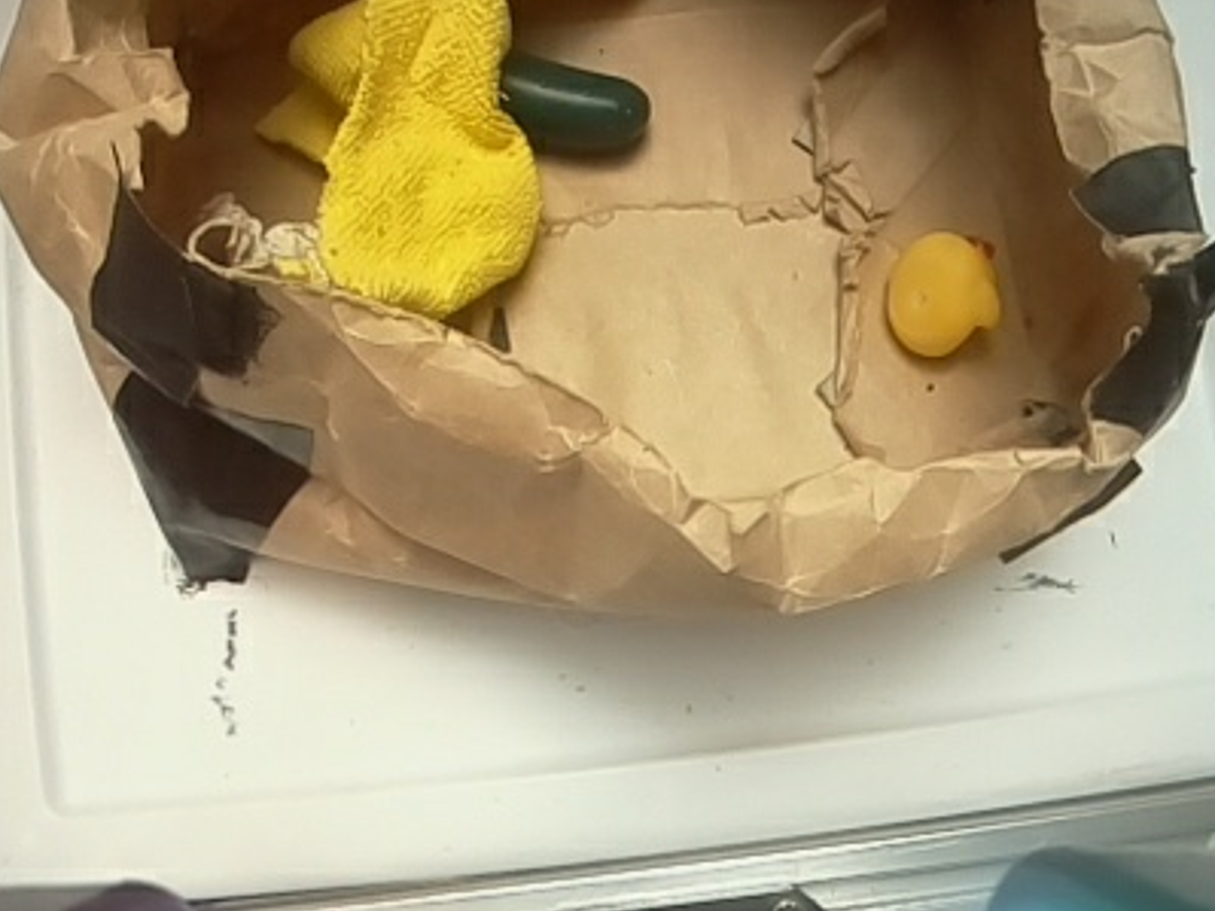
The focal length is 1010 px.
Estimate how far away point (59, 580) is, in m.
0.294
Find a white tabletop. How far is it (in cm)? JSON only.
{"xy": [555, 699], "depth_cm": 28.8}
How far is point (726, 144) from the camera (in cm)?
30.3
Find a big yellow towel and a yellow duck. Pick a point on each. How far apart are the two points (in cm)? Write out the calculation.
Big yellow towel: pixel (433, 108), depth ~ 26.6 cm
Yellow duck: pixel (939, 297), depth ~ 27.6 cm
Gap in the image plane ~ 14.7 cm
Depth gap = 27.6 - 26.6 = 1.0 cm
Total distance = sqrt(gap in the image plane**2 + depth gap**2) = sqrt(14.7**2 + 1.0**2) = 14.7 cm
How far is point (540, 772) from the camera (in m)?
0.286
